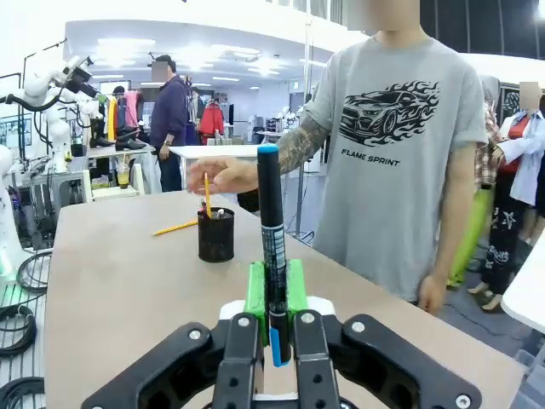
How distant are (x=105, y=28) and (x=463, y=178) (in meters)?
5.15

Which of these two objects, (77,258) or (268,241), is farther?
(77,258)

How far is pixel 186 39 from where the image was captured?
4.55m

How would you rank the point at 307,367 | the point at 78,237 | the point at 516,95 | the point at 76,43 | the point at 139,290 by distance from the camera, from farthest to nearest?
the point at 76,43
the point at 516,95
the point at 78,237
the point at 139,290
the point at 307,367

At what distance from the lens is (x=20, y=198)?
71.11 inches

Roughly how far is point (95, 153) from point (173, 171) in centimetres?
81.0

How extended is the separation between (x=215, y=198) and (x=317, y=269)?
58.2cm

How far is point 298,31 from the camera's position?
4.67 meters

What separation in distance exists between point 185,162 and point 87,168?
81.0 centimetres

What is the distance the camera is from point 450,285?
7.067ft

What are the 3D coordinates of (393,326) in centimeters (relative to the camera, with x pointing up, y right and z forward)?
(-18.6, 19.4, 44.9)

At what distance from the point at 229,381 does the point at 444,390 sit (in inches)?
2.30

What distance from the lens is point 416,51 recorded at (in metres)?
0.55

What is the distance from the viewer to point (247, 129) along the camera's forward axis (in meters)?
5.79

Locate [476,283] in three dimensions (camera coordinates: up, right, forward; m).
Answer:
(-0.608, 1.711, 2.162)

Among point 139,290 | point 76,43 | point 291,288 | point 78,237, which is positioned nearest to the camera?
point 291,288

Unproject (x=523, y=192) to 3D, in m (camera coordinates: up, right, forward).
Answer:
(0.112, 1.557, 1.474)

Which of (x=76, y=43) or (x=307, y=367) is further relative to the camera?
(x=76, y=43)

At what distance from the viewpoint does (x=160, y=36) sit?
14.088ft

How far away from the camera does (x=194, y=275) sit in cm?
58.5

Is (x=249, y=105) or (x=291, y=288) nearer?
(x=291, y=288)

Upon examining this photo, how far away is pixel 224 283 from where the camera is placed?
0.56 m

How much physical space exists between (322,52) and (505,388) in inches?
230.78
